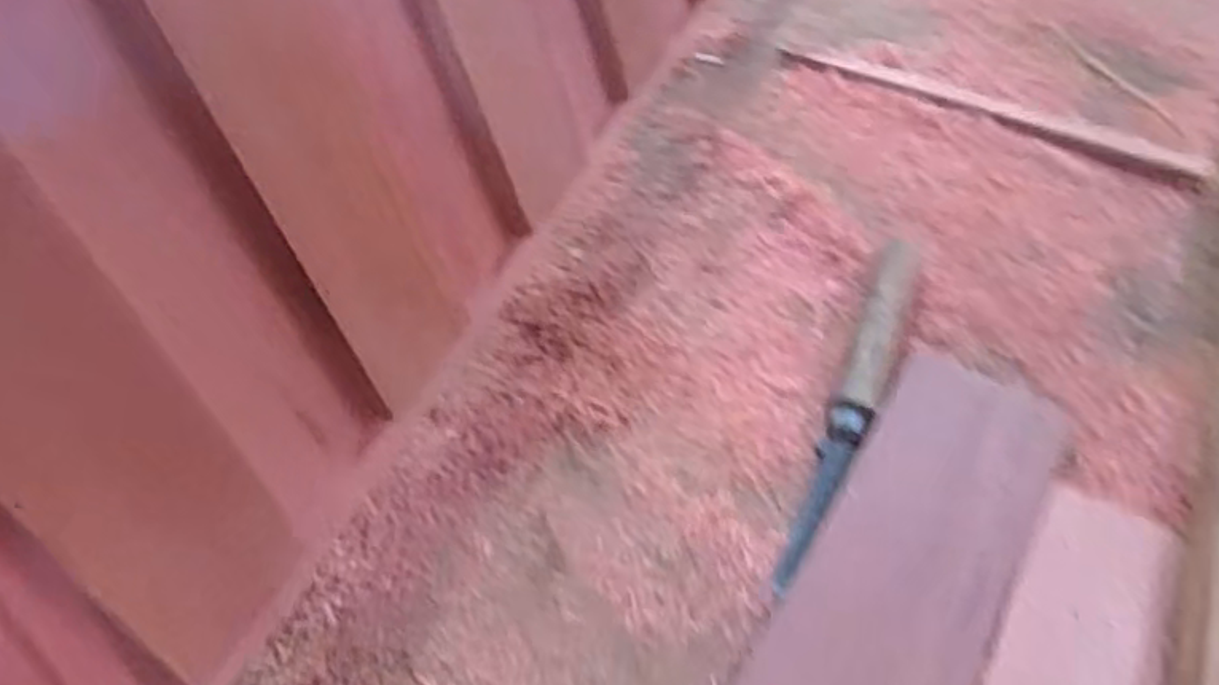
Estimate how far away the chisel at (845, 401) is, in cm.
57.4
